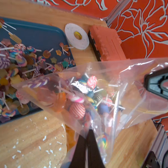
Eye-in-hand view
**Question:** How far are the tips of the gripper jaws from the tray seen at column 39, row 39, in inches?
**Answer:** 12.9 inches

**Question:** How do I reposition the tool tip sideways and up or down so it's aimed at the white tape roll seen at column 77, row 36, in inches?
**Answer:** 1.4 inches left and 2.5 inches up

**Question:** In the gripper frame, where vertically is the orange block seen at column 106, row 42 compared with the gripper's line of pointing, in inches?
**Answer:** 1.6 inches up

**Question:** what's the side-to-side gap from the fingers to the orange block seen at column 106, row 42
[inches]
**Answer:** 4.0 inches right

**Question:** I need the approach-axis distance from the fingertips to the white tape roll seen at column 77, row 36. [inches]
**Answer:** 16.0 inches

**Question:** Along the viewing direction, how far away is the orange block seen at column 106, row 42, in inches?
**Answer:** 17.5 inches

